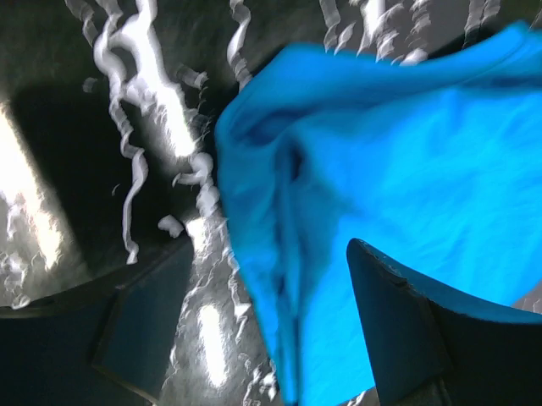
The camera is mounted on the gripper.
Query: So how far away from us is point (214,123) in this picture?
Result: Around 5.4 in.
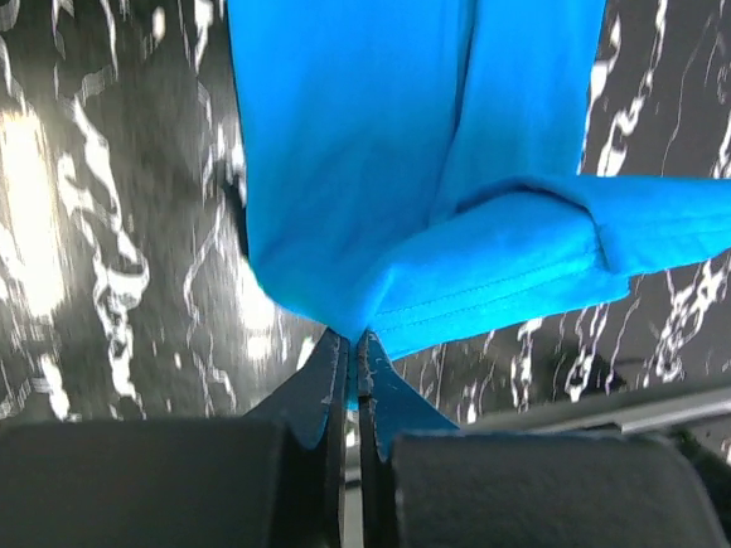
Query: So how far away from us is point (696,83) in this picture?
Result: Around 14.0 in.
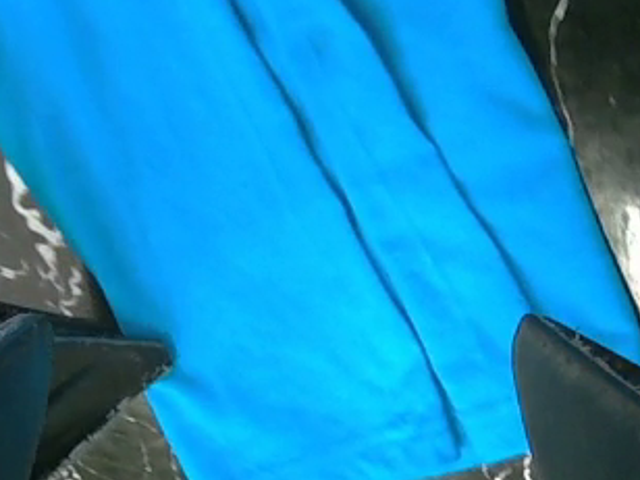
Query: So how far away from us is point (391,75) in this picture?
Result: Around 10.7 in.
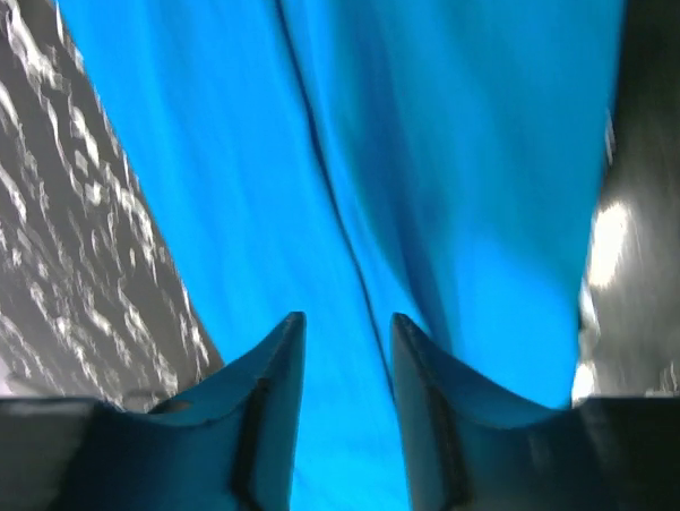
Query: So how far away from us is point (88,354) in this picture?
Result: Around 17.6 in.
